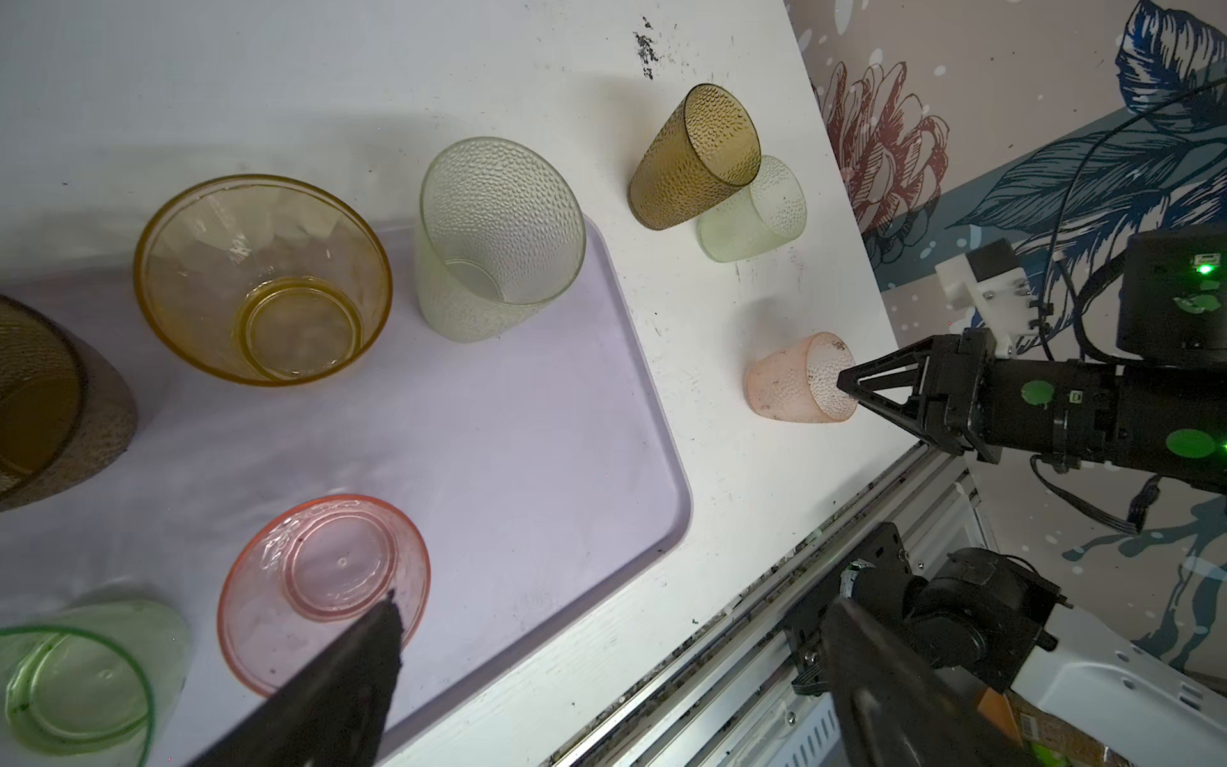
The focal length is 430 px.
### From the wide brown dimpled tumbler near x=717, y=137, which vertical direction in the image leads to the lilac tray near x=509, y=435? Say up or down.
Down.

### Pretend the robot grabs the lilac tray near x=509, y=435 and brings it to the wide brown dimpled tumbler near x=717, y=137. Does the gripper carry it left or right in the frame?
Right.

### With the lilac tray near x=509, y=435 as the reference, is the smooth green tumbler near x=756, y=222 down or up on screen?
Up.

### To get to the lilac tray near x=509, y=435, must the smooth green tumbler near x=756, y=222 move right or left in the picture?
Left.

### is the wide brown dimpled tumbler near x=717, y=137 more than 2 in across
Yes.

